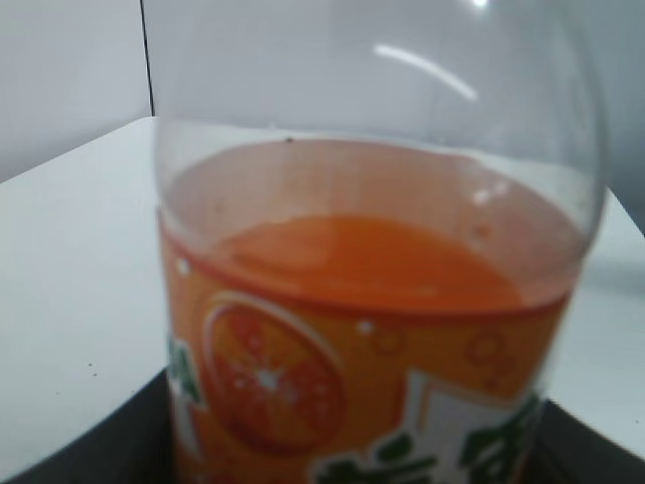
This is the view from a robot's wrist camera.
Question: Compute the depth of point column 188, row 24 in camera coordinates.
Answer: 0.609 m.

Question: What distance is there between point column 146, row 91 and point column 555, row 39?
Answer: 0.495 m.

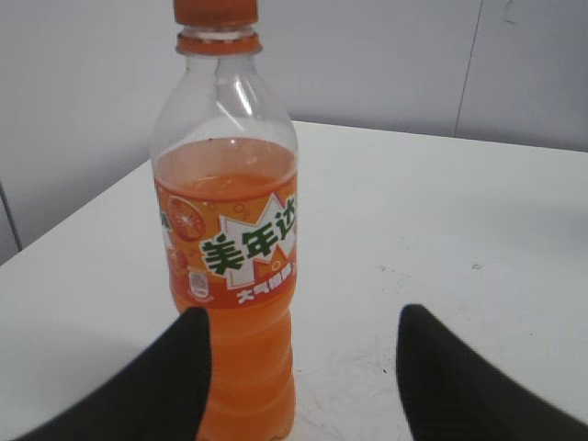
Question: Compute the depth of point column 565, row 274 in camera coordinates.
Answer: 0.386 m.

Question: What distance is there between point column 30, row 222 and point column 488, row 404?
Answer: 0.453 m.

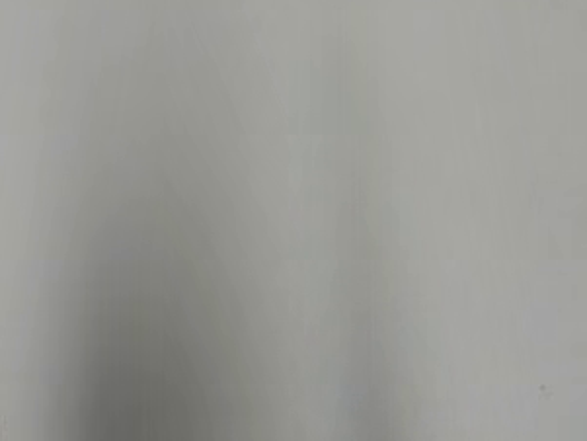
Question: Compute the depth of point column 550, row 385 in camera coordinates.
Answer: 0.358 m.

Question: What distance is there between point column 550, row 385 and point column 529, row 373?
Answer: 0.009 m.

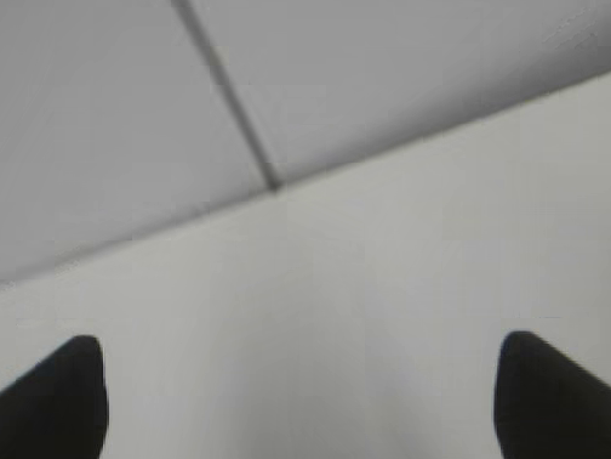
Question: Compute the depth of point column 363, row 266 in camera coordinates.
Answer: 0.452 m.

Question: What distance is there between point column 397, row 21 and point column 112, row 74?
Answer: 0.206 m.

